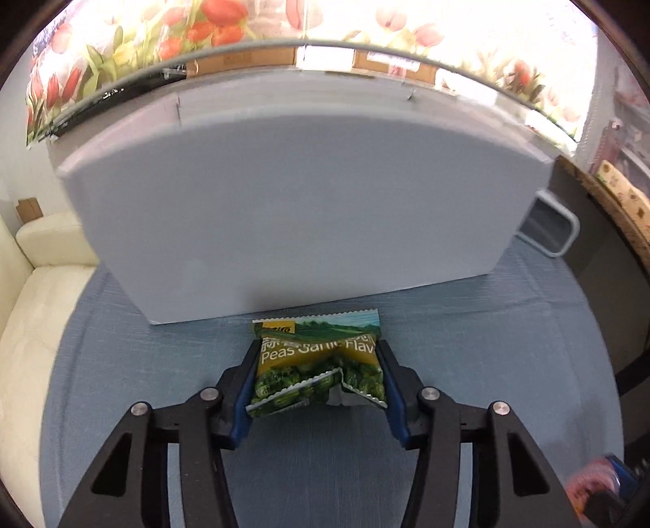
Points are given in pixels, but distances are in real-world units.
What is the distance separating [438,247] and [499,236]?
6.1 cm

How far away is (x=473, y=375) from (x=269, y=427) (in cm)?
12.9

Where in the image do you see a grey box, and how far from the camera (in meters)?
(293, 211), 0.104 meters

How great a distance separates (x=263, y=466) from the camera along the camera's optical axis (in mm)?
98

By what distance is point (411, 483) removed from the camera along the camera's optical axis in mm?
92

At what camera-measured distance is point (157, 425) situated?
0.198 feet

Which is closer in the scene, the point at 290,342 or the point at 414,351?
the point at 290,342

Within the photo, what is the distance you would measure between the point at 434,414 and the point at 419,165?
9.9 centimetres

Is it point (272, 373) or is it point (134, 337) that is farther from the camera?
point (134, 337)

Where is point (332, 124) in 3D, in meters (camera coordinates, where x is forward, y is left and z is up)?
(0.077, -0.004, 0.056)

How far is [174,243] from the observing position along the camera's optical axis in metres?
0.100

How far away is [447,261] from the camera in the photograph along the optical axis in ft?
0.526

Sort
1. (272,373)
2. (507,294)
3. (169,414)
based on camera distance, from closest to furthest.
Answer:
(169,414), (272,373), (507,294)

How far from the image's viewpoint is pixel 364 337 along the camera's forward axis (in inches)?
4.34

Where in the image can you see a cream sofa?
[37,309]

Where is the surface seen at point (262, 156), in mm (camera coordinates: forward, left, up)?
(81, 21, 45)

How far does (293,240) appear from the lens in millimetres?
117

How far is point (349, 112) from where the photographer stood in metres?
0.074

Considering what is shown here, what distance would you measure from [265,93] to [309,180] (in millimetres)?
202
